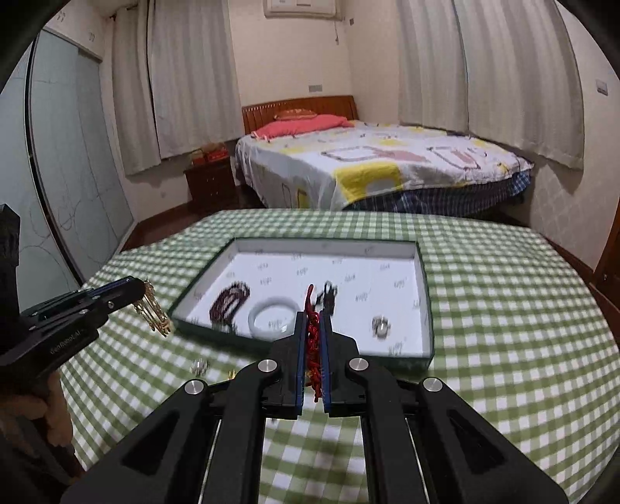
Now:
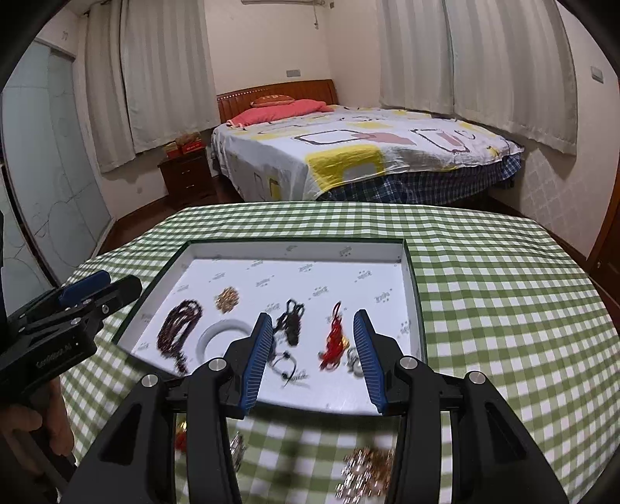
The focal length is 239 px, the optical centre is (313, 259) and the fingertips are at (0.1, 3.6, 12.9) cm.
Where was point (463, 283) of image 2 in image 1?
[467, 287]
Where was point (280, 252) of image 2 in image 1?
[315, 249]
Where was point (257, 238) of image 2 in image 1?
[295, 237]
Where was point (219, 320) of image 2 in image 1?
[266, 298]
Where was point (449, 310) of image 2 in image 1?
[454, 310]
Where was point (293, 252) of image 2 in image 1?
[325, 248]
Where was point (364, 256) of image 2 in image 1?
[384, 253]
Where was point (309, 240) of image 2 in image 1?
[339, 240]
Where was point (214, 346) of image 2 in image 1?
[263, 318]
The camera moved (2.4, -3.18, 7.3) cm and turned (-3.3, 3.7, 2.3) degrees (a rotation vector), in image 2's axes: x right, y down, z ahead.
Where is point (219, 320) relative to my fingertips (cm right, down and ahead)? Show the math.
In image 1: (266, 298)
Lens distortion: too large to triangulate
Depth by eye ~ 24.6 cm
Right of the camera ~ -10.5 cm
Down from the camera ~ 6.8 cm
Offset = (right, down, depth) - fingertips = (-10.5, 6.8, 24.6) - (0.1, 3.6, 12.9) = (-10.6, 3.2, 11.7) cm
Would the fingertips close on that exact spot? no
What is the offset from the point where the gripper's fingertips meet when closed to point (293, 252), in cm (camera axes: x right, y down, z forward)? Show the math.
In image 1: (325, 248)
Lens distortion: small
Without the rotation = (325, 248) rotated by (3.3, -3.7, -2.3) degrees = (309, 234)
Shift in y = 234 - 252 = -18 px
Pixels from centre = 234 - 259 = -25 px
Depth = (focal length * move down - pixels from centre * move ahead) / shift = (239 * (-3.18) - (-25) * 7.3) / (-18) = (-760.02 - (-182.5)) / (-18) = -577.52 / (-18) = 32.1 cm
Right of the camera = (x - centre x) * depth / focal length = (293 - 313) * 32.1 / 239 = -2.7 cm
Down from the camera = (y - centre y) * depth / focal length = (252 - 259) * 32.1 / 239 = -0.9 cm
Offset = (right, down, depth) - fingertips = (-2.7, -0.9, 32.1) - (0.1, 3.6, 12.9) = (-2.8, -4.5, 19.2) cm
Would the fingertips close on that exact spot? no
